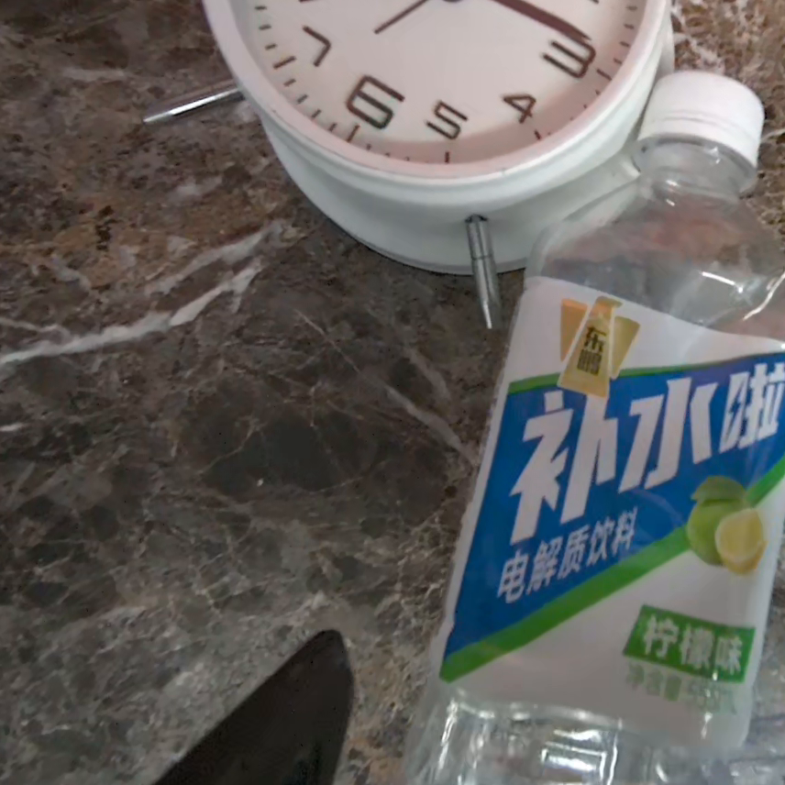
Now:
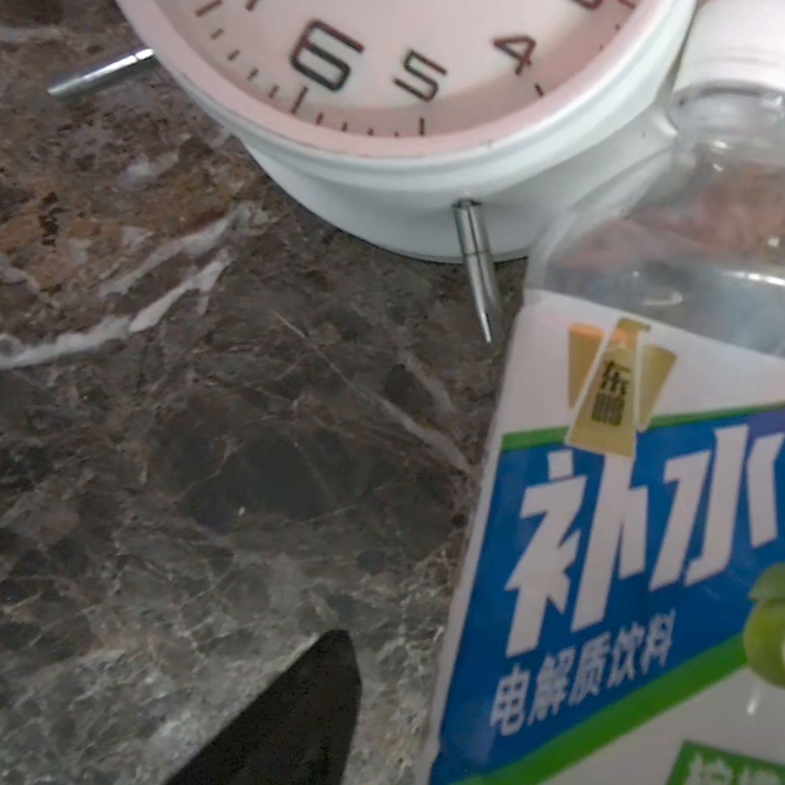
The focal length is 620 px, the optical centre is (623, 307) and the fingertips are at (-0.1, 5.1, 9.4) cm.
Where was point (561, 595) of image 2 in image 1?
[553, 497]
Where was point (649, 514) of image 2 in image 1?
[619, 438]
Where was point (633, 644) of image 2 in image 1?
[606, 533]
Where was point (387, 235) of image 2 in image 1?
[404, 246]
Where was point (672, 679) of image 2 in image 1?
[634, 559]
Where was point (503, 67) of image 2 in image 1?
[510, 117]
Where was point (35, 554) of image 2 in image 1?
[68, 520]
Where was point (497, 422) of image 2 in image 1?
[503, 376]
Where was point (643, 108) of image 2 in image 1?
[614, 153]
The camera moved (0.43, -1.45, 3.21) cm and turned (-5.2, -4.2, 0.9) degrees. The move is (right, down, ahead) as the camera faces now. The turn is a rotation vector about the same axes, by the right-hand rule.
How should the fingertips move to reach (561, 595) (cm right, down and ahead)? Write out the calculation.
Same point in image 1: (553, 497)
Lens distortion: small
With the camera's turn undone = (553, 497) rotated by (5.2, 4.2, -0.9) degrees = (602, 437)
Shift in y = 437 - 595 = -158 px
Pixels from centre = 437 - 307 = 130 px
Depth = (focal length × move down - pixels from centre × move ahead) / shift = (620 × (-1.45) - 130 × 3.21) / (-158) = (-899 - 417.3) / (-158) = -1316.3 / (-158) = 8.3 cm
Right of the camera ≈ -0.8 cm
Down from the camera ≈ 3.6 cm
Offset = (right, down, depth) - fingertips = (-0.8, 3.6, 8.3) - (-0.1, 5.1, 9.4) = (-0.7, -1.5, -1.1) cm
Between the fingers? maybe
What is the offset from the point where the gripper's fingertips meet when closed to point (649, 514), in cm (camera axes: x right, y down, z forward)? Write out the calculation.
Same point in image 1: (619, 438)
Lens distortion: small
With the camera's turn undone = (619, 438) rotated by (5.2, 4.2, -0.9) degrees = (666, 380)
Shift in y = 380 - 514 = -134 px
Pixels from centre = 380 - 307 = 73 px
Depth = (focal length × move down - pixels from centre × move ahead) / shift = (620 × (-1.45) - 73 × 3.21) / (-134) = (-899 - 234.33) / (-134) = -1133.33 / (-134) = 8.5 cm
Right of the camera ≈ 0.4 cm
Down from the camera ≈ 2.6 cm
Offset = (right, down, depth) - fingertips = (0.4, 2.6, 8.5) - (-0.1, 5.1, 9.4) = (0.5, -2.5, -0.9) cm
Between the fingers? no
